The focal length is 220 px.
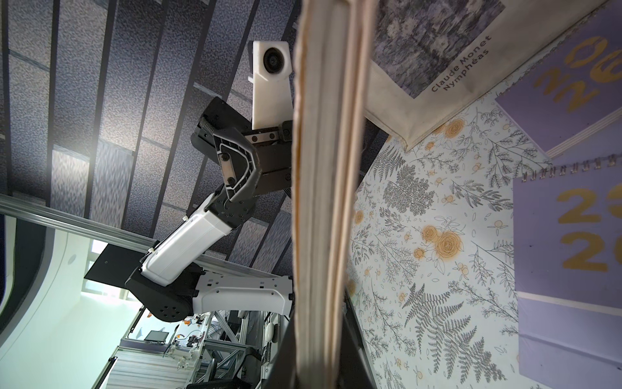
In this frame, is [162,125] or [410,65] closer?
[410,65]

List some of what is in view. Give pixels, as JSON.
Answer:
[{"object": "peach calendar", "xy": [327, 202]}]

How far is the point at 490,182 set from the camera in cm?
33.0

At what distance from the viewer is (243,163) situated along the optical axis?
0.212 meters

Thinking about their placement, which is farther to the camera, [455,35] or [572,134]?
[455,35]

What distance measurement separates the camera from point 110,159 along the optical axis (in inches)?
23.66

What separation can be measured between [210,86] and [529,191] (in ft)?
2.181

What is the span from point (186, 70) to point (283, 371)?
663 mm

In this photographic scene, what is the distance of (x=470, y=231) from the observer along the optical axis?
0.330 metres

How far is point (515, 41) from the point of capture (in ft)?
1.128

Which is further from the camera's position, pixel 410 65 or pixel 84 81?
pixel 84 81

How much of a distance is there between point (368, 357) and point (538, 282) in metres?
0.307

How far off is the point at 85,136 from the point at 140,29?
0.300 m

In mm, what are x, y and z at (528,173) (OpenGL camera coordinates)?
(289, 28, -292)

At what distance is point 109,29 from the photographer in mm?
485

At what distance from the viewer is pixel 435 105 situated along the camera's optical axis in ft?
1.456

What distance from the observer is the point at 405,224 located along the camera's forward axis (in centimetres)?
45.3

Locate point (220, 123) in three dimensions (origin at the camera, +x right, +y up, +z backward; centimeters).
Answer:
(-12.0, 8.7, -27.9)
